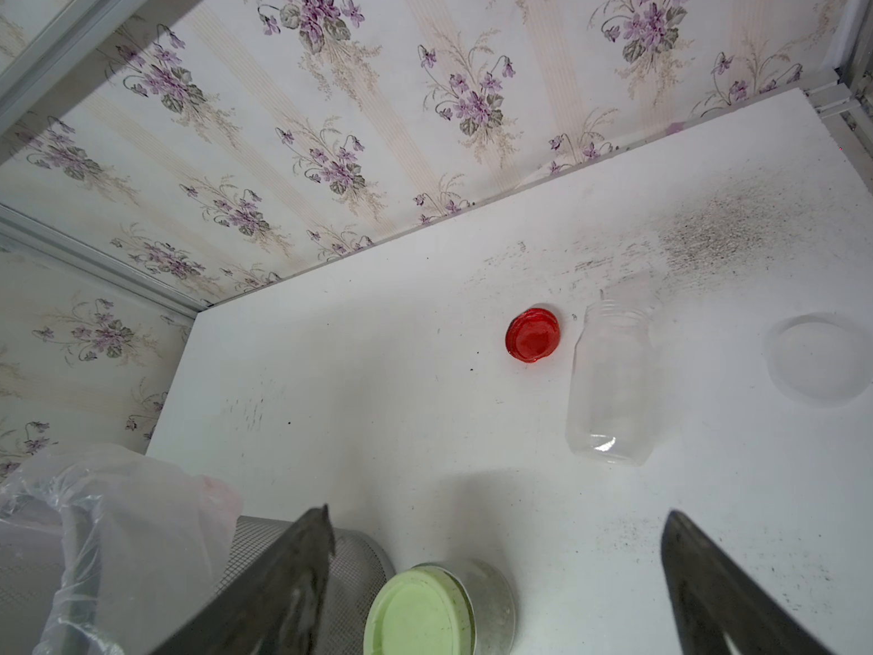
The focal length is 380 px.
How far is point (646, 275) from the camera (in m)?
0.42
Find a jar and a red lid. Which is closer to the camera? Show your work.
Jar: at (608, 430), depth ~ 35.7 cm
Red lid: at (534, 332), depth ~ 44.2 cm
Compare the depths: 35.7 < 44.2
Answer: jar
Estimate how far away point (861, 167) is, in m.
0.38
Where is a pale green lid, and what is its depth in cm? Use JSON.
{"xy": [418, 621], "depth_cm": 26.8}
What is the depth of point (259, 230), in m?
0.67
